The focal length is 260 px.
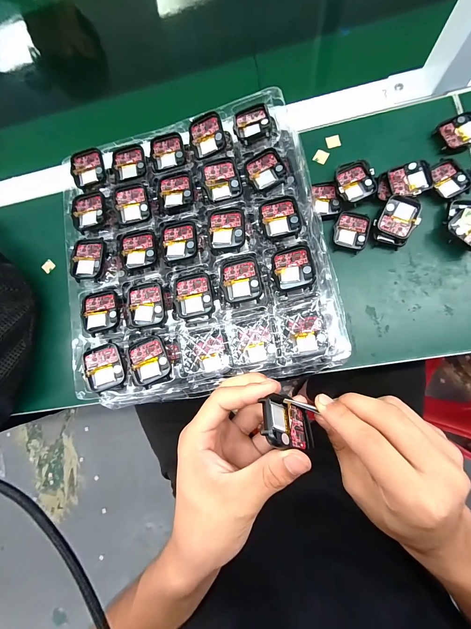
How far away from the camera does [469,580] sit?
0.651 feet

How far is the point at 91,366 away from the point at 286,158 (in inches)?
11.40

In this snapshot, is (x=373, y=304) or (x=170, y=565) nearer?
(x=170, y=565)

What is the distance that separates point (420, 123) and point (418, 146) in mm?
33

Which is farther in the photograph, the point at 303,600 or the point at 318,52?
the point at 318,52

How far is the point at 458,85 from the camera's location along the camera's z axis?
0.997 ft

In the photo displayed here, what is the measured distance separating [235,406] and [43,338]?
30.5cm

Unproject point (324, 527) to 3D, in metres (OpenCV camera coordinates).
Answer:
(0.103, 0.245, 0.304)

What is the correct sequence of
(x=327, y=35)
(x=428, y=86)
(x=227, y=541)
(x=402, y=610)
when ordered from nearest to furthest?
(x=227, y=541), (x=402, y=610), (x=428, y=86), (x=327, y=35)

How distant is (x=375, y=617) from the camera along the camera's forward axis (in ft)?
0.753

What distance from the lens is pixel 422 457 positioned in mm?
164

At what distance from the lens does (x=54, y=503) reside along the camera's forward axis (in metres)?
1.014

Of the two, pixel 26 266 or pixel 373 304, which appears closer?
pixel 373 304

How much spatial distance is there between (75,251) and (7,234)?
18.9 cm

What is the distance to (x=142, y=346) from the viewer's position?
0.262m

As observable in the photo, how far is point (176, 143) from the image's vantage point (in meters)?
0.299

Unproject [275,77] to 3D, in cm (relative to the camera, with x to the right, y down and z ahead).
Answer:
(11.2, -66.0, 73.4)

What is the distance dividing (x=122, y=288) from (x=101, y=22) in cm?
115.8

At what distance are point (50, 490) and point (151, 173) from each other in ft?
4.208

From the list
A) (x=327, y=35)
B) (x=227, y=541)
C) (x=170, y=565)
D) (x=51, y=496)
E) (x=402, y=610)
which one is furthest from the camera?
(x=51, y=496)

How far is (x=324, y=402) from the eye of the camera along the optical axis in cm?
19.9

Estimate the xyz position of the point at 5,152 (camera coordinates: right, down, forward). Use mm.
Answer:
(-402, -284, 461)

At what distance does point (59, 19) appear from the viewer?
0.805 meters
